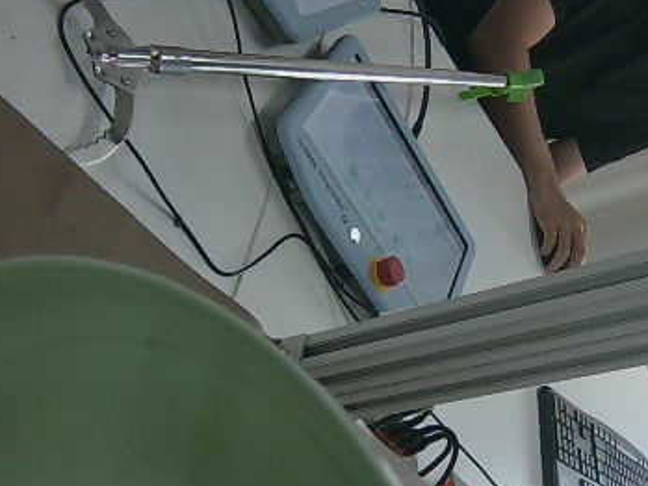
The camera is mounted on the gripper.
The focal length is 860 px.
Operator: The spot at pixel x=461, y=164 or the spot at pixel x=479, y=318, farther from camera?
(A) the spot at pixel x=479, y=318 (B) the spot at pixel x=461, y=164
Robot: B
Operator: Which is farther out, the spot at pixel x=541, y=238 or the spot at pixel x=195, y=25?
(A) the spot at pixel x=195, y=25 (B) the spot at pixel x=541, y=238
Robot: B
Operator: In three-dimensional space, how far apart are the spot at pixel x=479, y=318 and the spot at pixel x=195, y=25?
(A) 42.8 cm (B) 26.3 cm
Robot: A
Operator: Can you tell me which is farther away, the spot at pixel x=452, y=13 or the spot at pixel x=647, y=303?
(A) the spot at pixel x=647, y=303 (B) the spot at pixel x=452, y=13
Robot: B
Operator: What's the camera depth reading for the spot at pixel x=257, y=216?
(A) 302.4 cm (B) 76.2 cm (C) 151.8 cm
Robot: B
